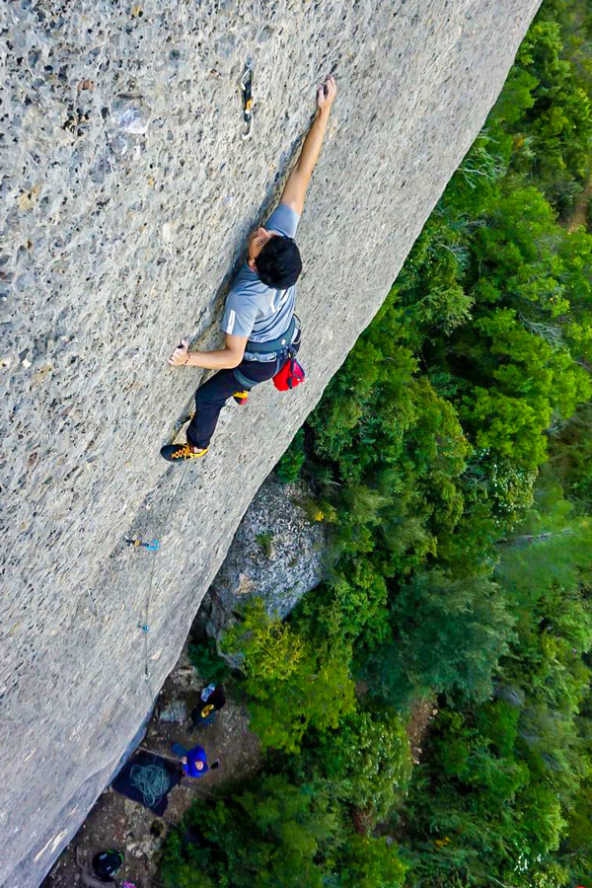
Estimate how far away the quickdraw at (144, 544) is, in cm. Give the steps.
Edge pixels: (125, 543), (159, 545)
True size ≈ 25.7 cm
Size in pixels = √((159 - 125)² + (545 - 543)²) = 34 px
Focal length ≈ 530 px
Distance from the camera = focal length · true size / size in pixels = 530 · 25.7 / 34 = 400.6 cm
